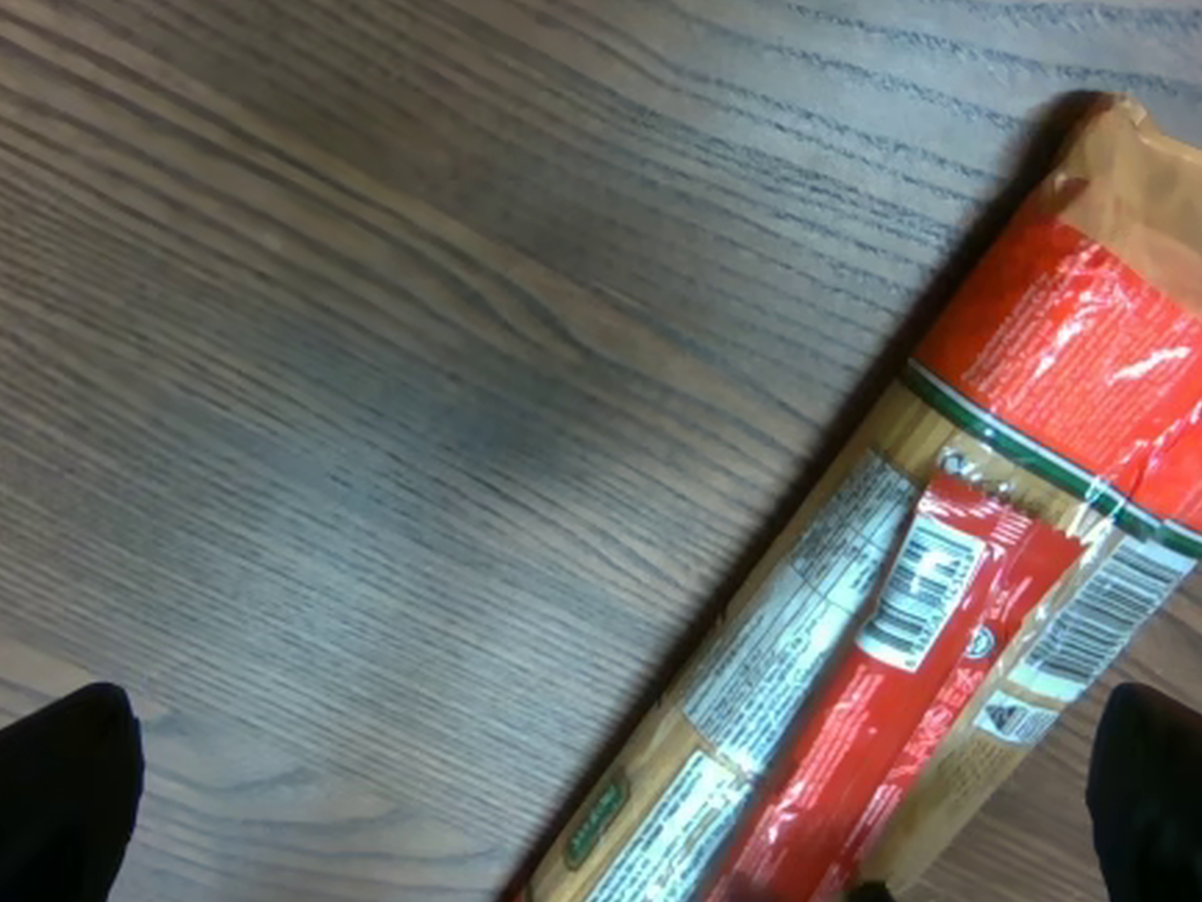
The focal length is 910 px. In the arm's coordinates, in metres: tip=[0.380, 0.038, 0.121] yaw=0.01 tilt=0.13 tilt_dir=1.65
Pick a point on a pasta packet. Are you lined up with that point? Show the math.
Pasta packet: pixel (931, 581)
Spot straight below the gripper: (605, 385)
Offset right in the picture ≈ 0.070 m
Offset up in the picture ≈ -0.031 m
Picture right, in the arm's axes = (cos(yaw), sin(yaw)) = (cos(0.01), sin(0.01)) = (1.000, 0.010)
Picture up, in the arm's axes = (-sin(yaw), cos(yaw)) = (-0.010, 1.000)
Move = offset right · picture right + offset up · picture up = 0.070 · (1.000, 0.010) + (-0.031) · (-0.010, 1.000) = (0.070, -0.030) m
Goal = tip + move = (0.380, 0.038) + (0.070, -0.030) = (0.450, 0.008) m
Distance to move = √(0.070² + (-0.030)²) = 0.076 m
Lined up (within 0.02 m)? 0.076 ≥ 0.02, so no
